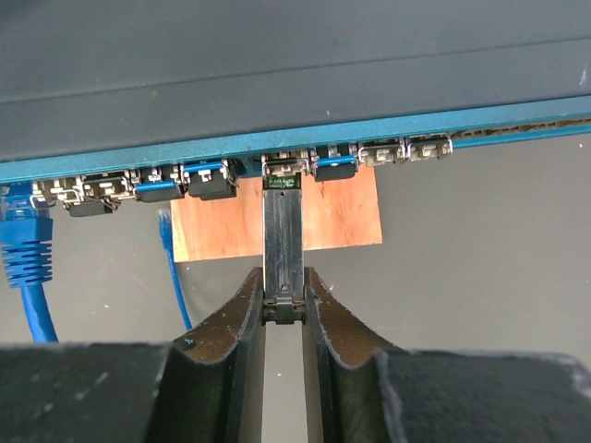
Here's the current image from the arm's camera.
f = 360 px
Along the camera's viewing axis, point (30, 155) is 3.7 inches out.
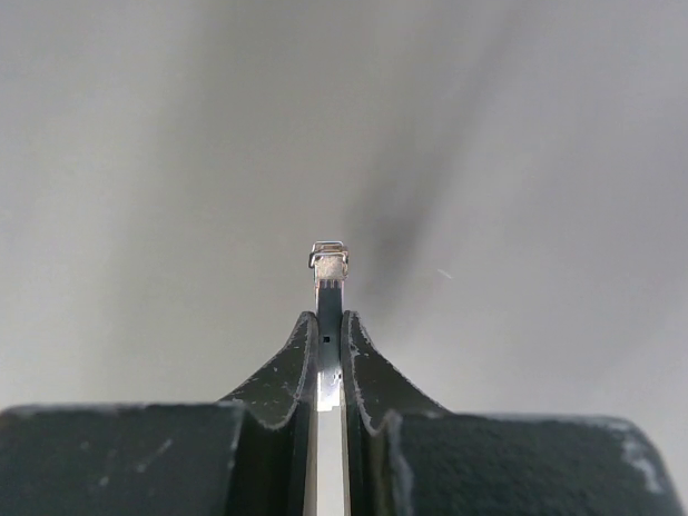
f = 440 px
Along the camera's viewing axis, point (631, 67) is 5.8 inches out.
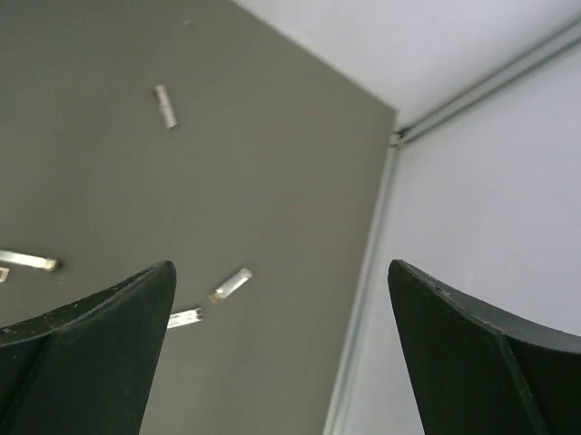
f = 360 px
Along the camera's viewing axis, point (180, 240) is 16.3 inches out.
